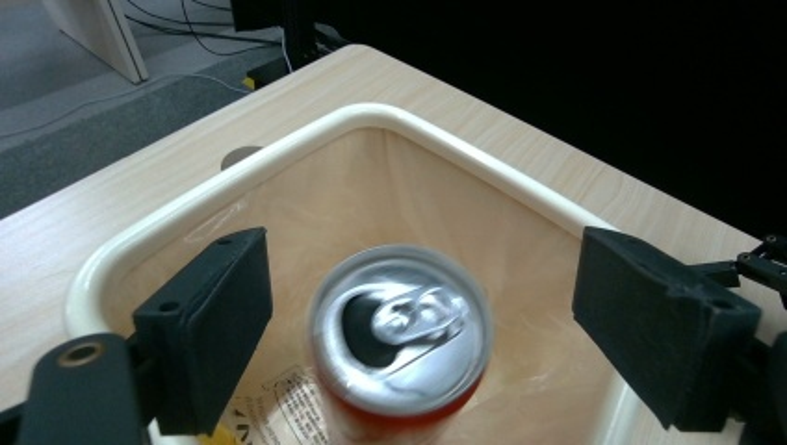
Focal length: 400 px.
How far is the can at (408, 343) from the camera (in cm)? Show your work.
Real size ≈ 5.3 cm
Edge pixels: (310, 343), (490, 343)
Apparent size = 490 - 310 = 180 px
Distance from the camera = focal length · real size / apparent size = 400 · 5.3 / 180 = 11.8 cm
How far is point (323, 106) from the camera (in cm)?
43.9
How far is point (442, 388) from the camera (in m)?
0.111
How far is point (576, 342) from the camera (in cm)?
18.1
